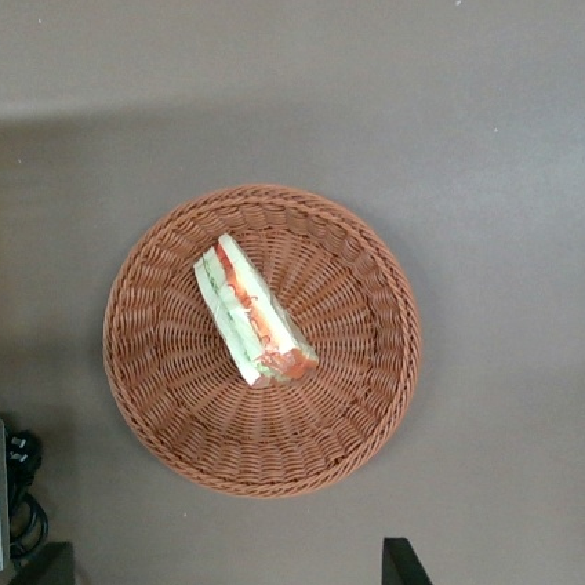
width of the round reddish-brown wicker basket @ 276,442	0.290 metres.
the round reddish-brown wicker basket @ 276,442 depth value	0.552 metres.
